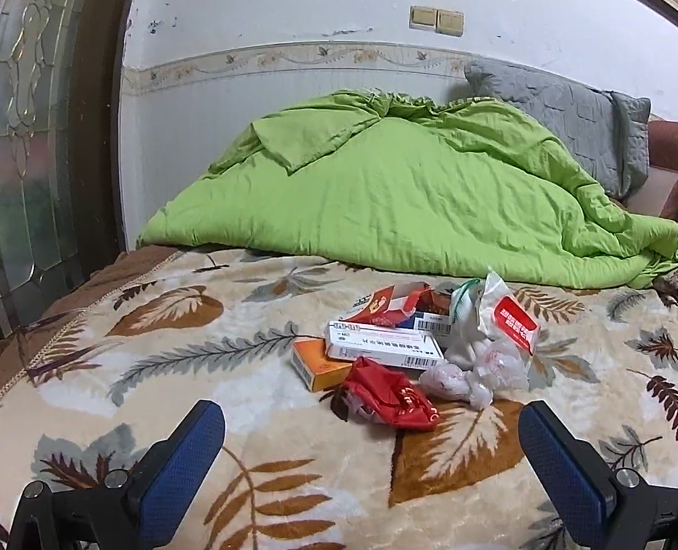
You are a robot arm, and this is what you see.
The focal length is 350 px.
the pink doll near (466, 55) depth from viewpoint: pink doll not found
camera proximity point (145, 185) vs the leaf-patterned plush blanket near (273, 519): the leaf-patterned plush blanket near (273, 519)
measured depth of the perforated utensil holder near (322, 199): perforated utensil holder not visible
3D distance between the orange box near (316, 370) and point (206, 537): 17.3 centimeters
